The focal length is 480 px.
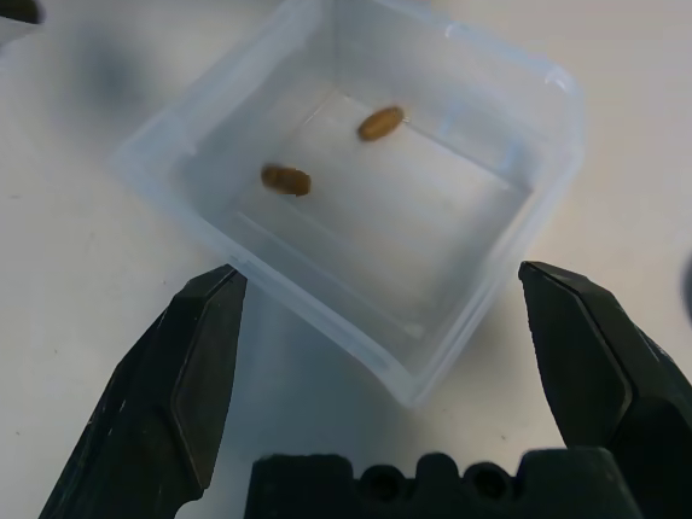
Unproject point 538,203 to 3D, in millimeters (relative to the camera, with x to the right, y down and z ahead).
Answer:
(67, -20, 166)

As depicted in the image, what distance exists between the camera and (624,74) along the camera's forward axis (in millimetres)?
184

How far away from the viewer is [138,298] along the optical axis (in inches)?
6.63

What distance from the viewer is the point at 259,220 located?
176mm

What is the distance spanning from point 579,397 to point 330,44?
167 mm

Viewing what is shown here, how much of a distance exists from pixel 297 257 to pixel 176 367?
0.091m

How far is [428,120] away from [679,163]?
0.295ft

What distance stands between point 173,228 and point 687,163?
0.187 meters

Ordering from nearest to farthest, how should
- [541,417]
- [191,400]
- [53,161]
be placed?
[191,400] → [541,417] → [53,161]

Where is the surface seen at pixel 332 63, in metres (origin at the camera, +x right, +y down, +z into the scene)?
(-0.006, -0.083, 0.200)

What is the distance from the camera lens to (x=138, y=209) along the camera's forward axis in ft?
0.604

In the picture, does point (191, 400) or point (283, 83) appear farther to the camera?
point (283, 83)

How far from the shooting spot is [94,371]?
15.9 centimetres

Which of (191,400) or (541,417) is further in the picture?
(541,417)

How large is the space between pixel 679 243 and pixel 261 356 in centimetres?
14.2

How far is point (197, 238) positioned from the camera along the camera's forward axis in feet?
0.577

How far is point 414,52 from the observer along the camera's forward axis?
0.596ft

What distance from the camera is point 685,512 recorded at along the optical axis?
0.229 ft

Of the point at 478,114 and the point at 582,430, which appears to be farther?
the point at 478,114

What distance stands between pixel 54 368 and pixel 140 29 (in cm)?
16.2

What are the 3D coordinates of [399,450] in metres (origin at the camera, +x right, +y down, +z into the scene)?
(0.016, 0.056, 0.140)

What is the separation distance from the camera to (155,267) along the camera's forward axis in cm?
17.3

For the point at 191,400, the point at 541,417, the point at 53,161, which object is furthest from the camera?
the point at 53,161
